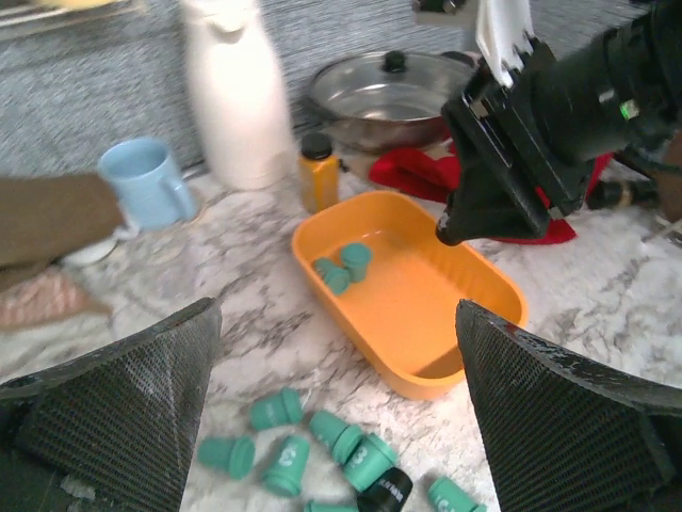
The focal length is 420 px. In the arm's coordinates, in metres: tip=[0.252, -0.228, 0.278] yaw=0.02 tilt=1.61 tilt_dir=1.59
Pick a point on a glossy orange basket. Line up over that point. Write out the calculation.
Glossy orange basket: pixel (396, 315)
Where the gripper would land: (335, 494)
Error right in the image ≈ 0.069 m
Error up in the image ≈ 0.181 m
Image right, in the arm's axes = (cos(yaw), sin(yaw)) = (cos(0.02), sin(0.02)) = (1.000, 0.020)
Image up, in the arm's axes = (-sin(yaw), cos(yaw)) = (-0.020, 1.000)
Move = error right × image right + error up × image up = 0.069 × (1.000, 0.020) + 0.181 × (-0.020, 1.000) = (0.065, 0.182) m
Goal = tip + move = (0.252, -0.228) + (0.065, 0.182) = (0.317, -0.046) m
Length of the move = √(0.065² + 0.182²) = 0.193 m
Lined up before moving (within 0.02 m)? 0.193 ≥ 0.02, so no
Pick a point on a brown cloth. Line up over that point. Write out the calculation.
Brown cloth: pixel (53, 218)
Where the gripper would land: (335, 494)
Error right in the image ≈ -0.315 m
Error up in the image ≈ 0.256 m
Image right, in the arm's axes = (cos(yaw), sin(yaw)) = (cos(0.02), sin(0.02)) = (1.000, 0.020)
Image up, in the arm's axes = (-sin(yaw), cos(yaw)) = (-0.020, 1.000)
Move = error right × image right + error up × image up = -0.315 × (1.000, 0.020) + 0.256 × (-0.020, 1.000) = (-0.320, 0.250) m
Goal = tip + move = (0.252, -0.228) + (-0.320, 0.250) = (-0.068, 0.022) m
Length of the move = √((-0.320)² + 0.250²) = 0.406 m
Lined up before moving (within 0.02 m)? 0.406 ≥ 0.02, so no
